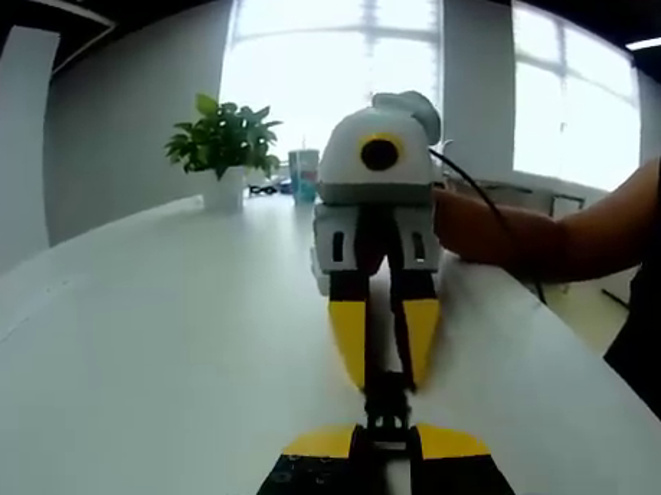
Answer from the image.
Prompt: Relative to the potted plant seen at (x=223, y=146), how far back does the spot at pixel (x=490, y=133) sit? Tell me briefly.
Response: It's 4.0 feet farther away.

Prompt: the white table seen at (x=120, y=354) or the small black plastic buckle seen at (x=386, y=409) nearer to camera
Tell me briefly.
Response: The small black plastic buckle, by the look of it.

Prompt: Depth of the spot at pixel (x=504, y=144) from the viewer? Tell me briefly.
Response: It's roughly 6.7 feet from the lens.

Prompt: Depth to the spot at pixel (x=405, y=134), please. Tell me briefly.
Response: Its depth is about 0.6 feet.

Prompt: Depth check: is the spot at pixel (x=216, y=192) in front of the spot at pixel (x=523, y=167) from the camera's point of view?
Response: yes

Prompt: What's the range from the camera to the spot at pixel (x=327, y=120)? Tell me briefly.
Response: Roughly 7.3 feet.

Prompt: Looking at this photo, what's the depth of the spot at pixel (x=257, y=79)? Tell me briefly.
Response: Somewhere near 7.1 feet.

